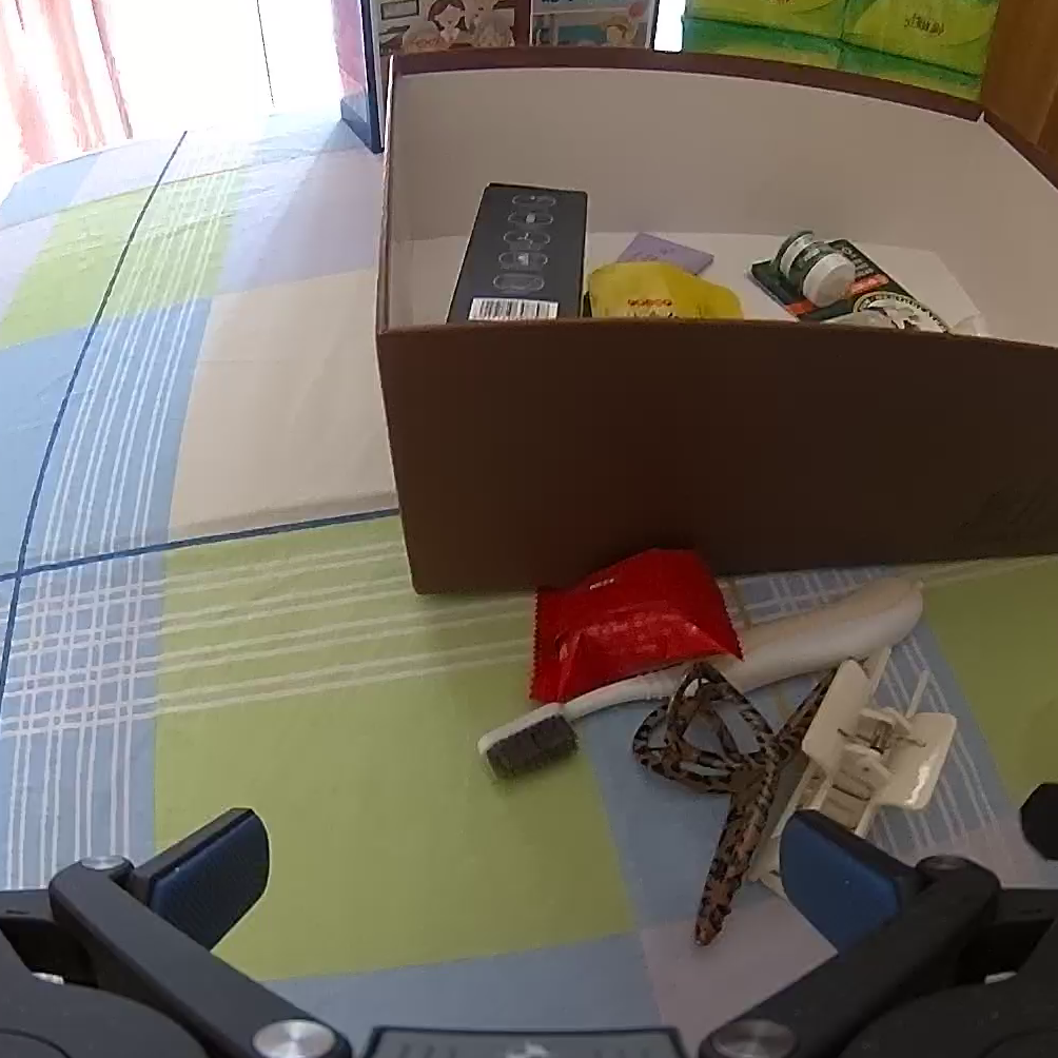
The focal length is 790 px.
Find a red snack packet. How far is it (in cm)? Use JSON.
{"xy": [649, 612], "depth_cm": 24.5}
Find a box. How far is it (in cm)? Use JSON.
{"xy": [766, 441], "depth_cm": 22.5}
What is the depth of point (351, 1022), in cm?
20.5
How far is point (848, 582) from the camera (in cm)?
29.2
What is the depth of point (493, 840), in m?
0.237
